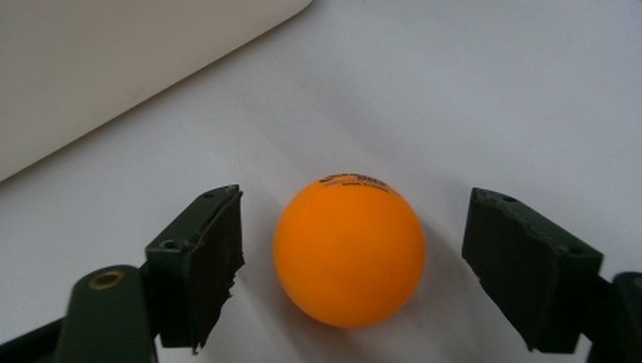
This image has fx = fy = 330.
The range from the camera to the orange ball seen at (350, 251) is seventy-six millimetres.
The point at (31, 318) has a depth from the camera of one hundred three millimetres.
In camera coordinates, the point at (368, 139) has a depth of one hundred thirty-one millimetres.
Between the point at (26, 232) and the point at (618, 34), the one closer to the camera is the point at (26, 232).
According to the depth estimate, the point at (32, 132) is one hundred nine millimetres from the camera.
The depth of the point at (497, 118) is one hundred thirty-five millimetres.
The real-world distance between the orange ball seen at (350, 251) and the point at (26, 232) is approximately one hundred eighteen millimetres.
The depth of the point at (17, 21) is eighty-seven millimetres.
